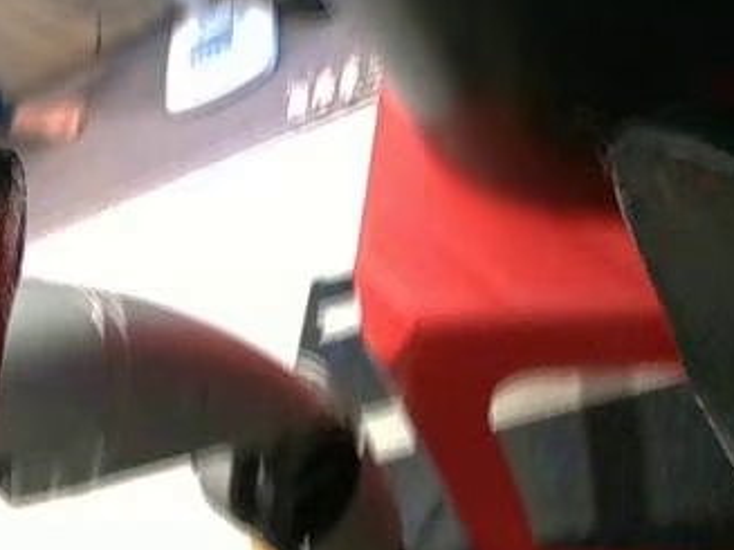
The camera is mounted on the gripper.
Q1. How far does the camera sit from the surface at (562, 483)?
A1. 87.2 cm

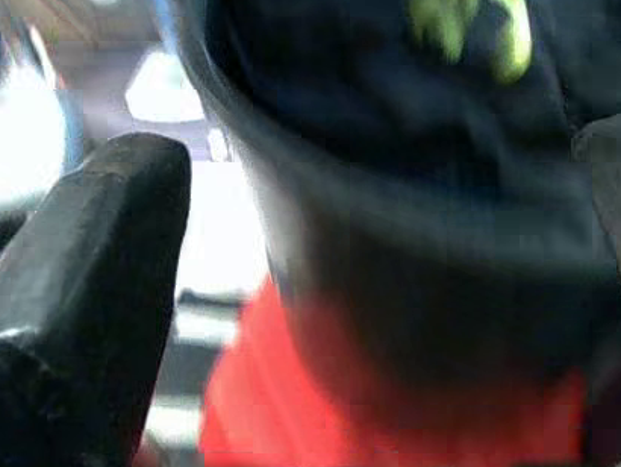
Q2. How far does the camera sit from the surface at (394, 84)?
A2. 30.8 cm

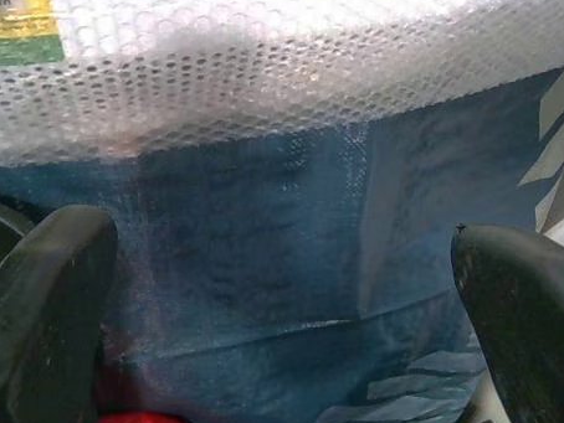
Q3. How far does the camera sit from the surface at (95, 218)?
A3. 9.1 cm

